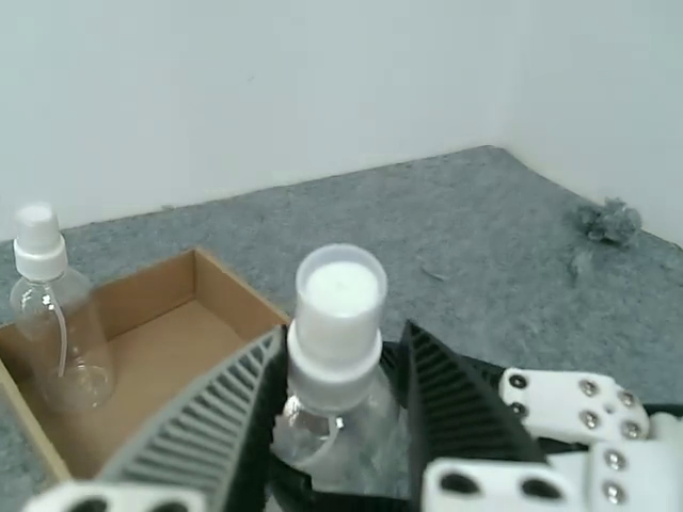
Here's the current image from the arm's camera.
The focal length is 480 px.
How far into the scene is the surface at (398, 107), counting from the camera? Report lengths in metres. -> It's about 0.640 m away.
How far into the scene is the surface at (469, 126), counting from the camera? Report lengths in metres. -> It's about 0.754 m away.
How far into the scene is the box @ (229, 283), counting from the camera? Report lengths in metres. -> It's about 0.361 m away.
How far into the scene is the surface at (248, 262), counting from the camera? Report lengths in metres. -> It's about 0.460 m away.
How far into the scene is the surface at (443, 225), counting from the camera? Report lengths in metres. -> It's about 0.568 m away.
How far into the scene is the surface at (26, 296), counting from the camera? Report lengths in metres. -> It's about 0.259 m away.
